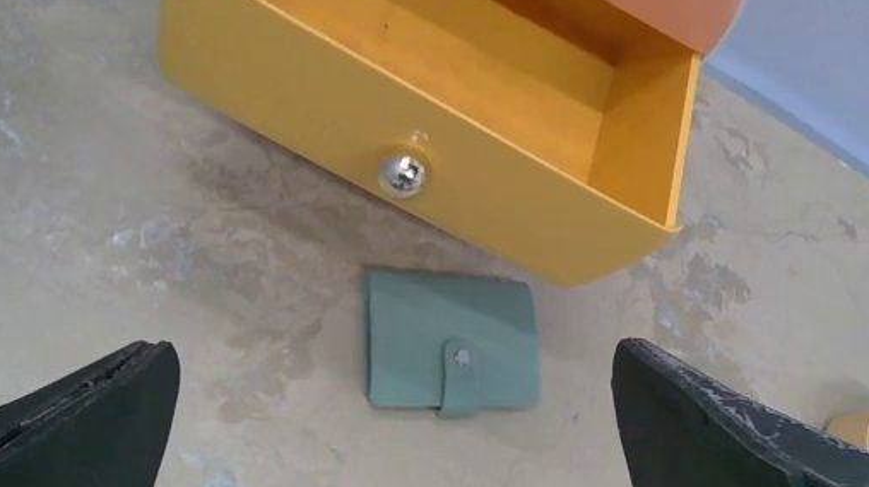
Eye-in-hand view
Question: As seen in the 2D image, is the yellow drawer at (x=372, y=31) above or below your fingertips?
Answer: Above

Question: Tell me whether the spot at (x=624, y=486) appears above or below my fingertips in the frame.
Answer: Below

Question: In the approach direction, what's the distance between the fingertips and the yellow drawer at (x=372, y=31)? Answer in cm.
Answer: 24.2 centimetres

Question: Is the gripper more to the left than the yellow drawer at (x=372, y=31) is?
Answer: No

